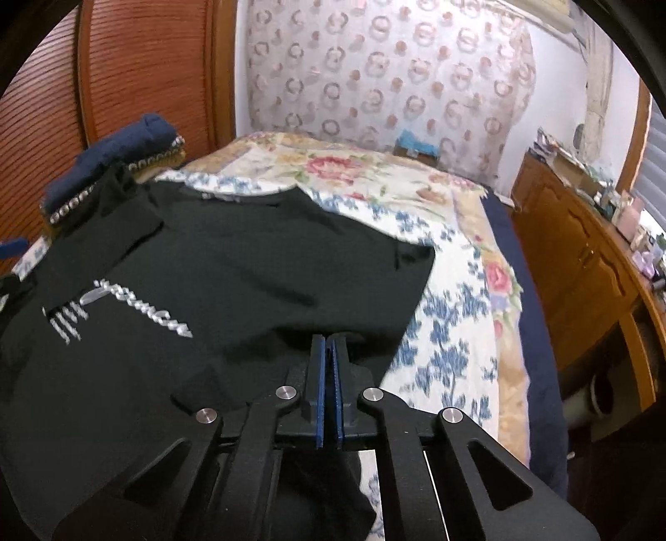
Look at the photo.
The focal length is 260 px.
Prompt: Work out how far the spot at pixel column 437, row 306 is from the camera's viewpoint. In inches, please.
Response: The camera is 8.2 inches from the spot at pixel column 437, row 306.

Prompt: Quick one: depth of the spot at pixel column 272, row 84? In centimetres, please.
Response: It's about 163.5 centimetres away.

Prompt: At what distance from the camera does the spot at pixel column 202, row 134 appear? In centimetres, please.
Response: Close to 106.7 centimetres.

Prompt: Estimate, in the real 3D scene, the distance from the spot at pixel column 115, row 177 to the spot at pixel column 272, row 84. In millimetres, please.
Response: Estimated: 1985 millimetres.

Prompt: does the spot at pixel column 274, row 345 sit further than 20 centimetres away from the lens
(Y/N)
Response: N

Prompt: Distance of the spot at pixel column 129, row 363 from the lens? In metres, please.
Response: It's roughly 0.141 metres from the lens.

